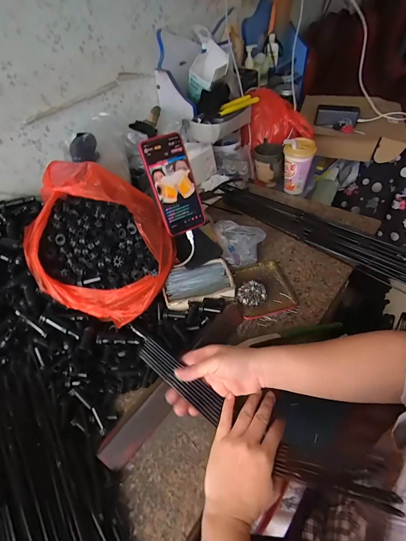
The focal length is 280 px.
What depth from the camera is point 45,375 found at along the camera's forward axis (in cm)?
41.2

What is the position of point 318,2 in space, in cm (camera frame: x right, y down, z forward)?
(51.5, -119.5, 126.8)

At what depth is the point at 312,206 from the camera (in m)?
0.70

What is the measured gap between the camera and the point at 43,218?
1.644ft

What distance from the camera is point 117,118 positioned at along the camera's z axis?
75.5 cm

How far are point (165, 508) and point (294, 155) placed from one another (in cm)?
77.2

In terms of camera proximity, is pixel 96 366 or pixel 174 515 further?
pixel 96 366

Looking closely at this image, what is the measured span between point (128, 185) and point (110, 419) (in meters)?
0.38

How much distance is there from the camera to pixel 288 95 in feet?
3.25

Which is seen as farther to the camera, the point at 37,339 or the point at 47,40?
the point at 47,40

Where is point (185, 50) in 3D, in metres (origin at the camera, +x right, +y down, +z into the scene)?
(-0.050, -0.634, 0.819)

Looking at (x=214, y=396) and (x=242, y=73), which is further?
(x=242, y=73)

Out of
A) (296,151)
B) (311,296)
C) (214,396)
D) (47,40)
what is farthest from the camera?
(296,151)

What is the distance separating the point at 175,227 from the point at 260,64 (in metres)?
0.92

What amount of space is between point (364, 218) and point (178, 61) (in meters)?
0.68

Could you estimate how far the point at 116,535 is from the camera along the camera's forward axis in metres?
0.32

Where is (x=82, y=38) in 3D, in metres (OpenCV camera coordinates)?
(-0.267, -0.514, 0.631)

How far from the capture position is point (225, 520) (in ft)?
0.96

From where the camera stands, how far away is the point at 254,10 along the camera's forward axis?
1.08 meters

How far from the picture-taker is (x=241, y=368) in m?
0.35

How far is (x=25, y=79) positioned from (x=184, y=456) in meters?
0.74

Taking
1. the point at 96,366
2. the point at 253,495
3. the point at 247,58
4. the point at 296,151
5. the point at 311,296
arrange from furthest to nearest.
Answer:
the point at 247,58 → the point at 296,151 → the point at 311,296 → the point at 96,366 → the point at 253,495

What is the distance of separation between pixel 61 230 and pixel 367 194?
1247 mm
